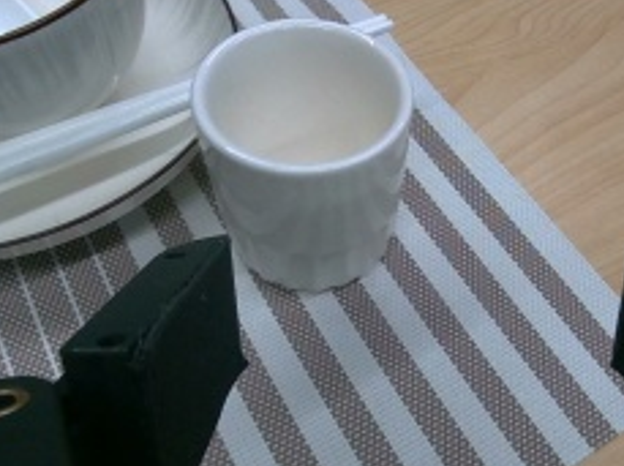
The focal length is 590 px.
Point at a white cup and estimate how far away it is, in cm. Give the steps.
Location: (301, 88)
Opposite edges: (301, 20), (301, 290)
Size in the image = 290 - 20 = 270 px
Physical size: about 8.7 cm
Distance from the camera = focal length * physical size / size in the image = 590 * 8.7 / 270 = 19.0 cm
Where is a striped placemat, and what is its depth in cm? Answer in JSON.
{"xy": [429, 391], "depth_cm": 20.2}
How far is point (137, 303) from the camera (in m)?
0.083
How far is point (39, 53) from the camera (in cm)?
17.3
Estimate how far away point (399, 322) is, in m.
0.214
